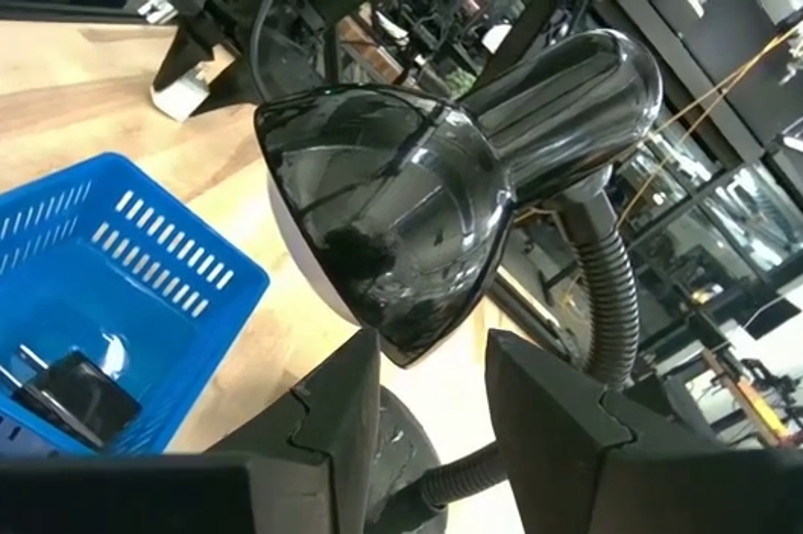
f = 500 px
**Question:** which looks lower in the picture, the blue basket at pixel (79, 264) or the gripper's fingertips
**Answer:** the gripper's fingertips

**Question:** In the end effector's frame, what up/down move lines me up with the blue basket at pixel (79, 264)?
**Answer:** 0.038 m down

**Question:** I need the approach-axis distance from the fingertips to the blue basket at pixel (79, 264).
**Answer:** about 0.159 m

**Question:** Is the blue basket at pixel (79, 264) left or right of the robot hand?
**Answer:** left

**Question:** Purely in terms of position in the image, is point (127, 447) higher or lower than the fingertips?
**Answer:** lower

